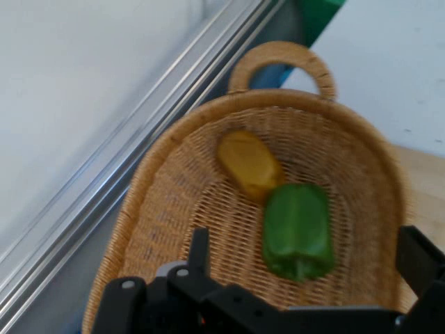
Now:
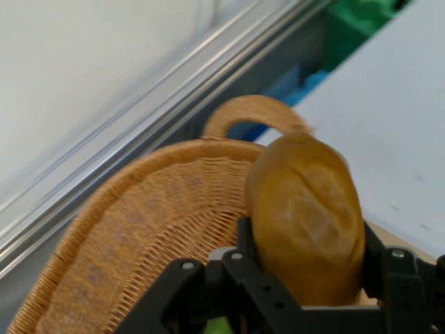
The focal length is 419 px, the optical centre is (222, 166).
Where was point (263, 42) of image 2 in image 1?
[251, 24]
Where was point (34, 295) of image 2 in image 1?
[111, 249]
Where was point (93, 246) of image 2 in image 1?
[150, 206]
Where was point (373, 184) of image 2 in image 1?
[379, 114]
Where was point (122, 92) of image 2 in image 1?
[136, 89]
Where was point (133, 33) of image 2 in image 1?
[140, 31]
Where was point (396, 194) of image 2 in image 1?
[401, 117]
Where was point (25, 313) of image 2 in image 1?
[106, 266]
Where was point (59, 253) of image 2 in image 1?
[126, 211]
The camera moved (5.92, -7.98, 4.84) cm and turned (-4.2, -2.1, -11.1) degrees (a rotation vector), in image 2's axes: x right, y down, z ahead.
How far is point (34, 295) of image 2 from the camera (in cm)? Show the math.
Match in image 1: (111, 249)
Lens distortion: small
With the camera's turn undone = (111, 249) rotated by (4.2, 2.1, 11.1) degrees = (118, 196)
Shift in y = 196 - 295 = -99 px
Pixels from centre = 196 - 166 = 30 px
Depth = (focal length * move down - pixels from centre * move ahead) / shift = (419 * (-7.98) - 30 * 4.84) / (-99) = (-3343.62 - 145.2) / (-99) = -3488.82 / (-99) = 35.2 cm
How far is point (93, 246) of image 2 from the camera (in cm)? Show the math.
Match in image 1: (150, 206)
Lens distortion: small
With the camera's turn undone = (150, 206) rotated by (4.2, 2.1, 11.1) degrees = (162, 162)
Shift in y = 162 - 246 = -84 px
Pixels from centre = 162 - 166 = -4 px
Depth = (focal length * move down - pixels from centre * move ahead) / shift = (419 * (-7.98) - (-4) * 4.84) / (-84) = (-3343.62 - (-19.36)) / (-84) = -3324.26 / (-84) = 39.6 cm
